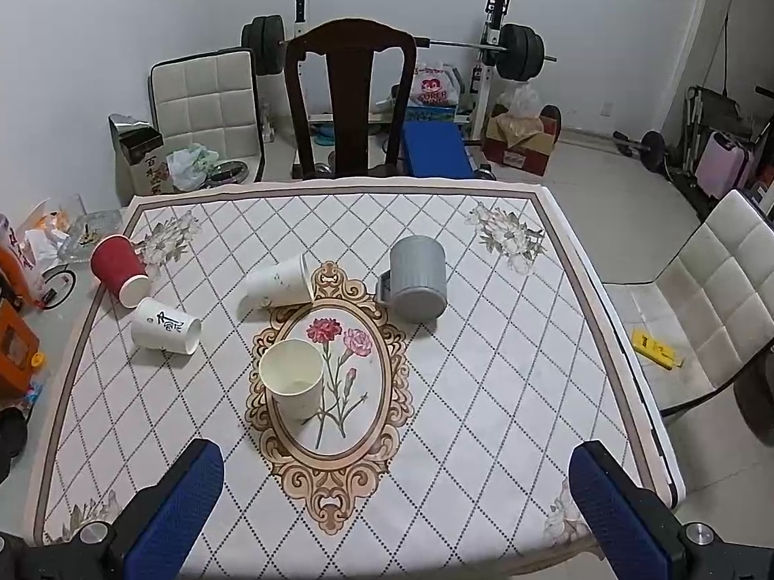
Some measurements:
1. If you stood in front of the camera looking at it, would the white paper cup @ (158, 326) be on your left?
No
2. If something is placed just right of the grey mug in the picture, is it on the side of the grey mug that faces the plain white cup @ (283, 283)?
No
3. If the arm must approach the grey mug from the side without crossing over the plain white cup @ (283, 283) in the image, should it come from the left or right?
Right
